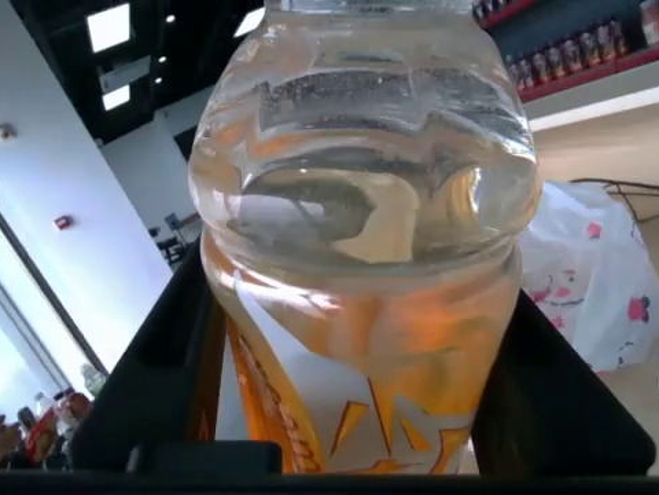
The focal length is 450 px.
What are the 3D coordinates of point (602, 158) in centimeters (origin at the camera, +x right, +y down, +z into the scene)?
(42.7, -14.0, 73.1)

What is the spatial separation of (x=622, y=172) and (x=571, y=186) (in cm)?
26.4

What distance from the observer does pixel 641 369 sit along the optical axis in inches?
16.46

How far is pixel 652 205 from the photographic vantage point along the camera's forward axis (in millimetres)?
664

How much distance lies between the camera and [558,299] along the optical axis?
0.555 m

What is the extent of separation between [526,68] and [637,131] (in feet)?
6.136

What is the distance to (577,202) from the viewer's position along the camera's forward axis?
50.8 centimetres

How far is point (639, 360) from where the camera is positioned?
0.422m

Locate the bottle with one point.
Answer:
(365, 261)

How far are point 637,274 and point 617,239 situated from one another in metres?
0.035

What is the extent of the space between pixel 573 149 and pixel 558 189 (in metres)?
0.293

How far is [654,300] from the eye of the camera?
1.431 feet

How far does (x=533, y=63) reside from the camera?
2270 millimetres

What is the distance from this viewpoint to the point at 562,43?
2.131 metres

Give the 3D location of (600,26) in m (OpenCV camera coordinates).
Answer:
(1.153, -0.942, 1.980)
